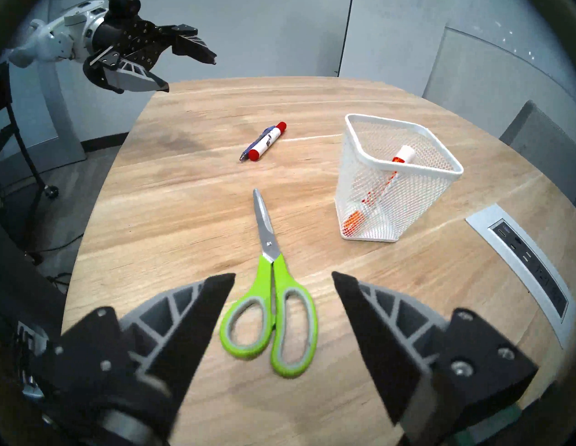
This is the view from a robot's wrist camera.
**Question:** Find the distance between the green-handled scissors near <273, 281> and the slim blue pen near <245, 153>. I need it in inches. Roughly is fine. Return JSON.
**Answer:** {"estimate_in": 9}

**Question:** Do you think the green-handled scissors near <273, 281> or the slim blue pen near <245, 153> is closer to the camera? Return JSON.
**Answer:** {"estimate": "green-handled scissors"}

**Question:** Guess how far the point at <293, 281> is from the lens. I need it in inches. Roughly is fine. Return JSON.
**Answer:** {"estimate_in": 8}

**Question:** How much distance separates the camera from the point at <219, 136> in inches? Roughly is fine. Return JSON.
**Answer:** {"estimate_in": 16}

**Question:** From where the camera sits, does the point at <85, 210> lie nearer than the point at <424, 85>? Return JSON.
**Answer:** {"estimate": true}

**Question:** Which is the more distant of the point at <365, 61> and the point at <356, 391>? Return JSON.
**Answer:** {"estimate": "point at <365, 61>"}

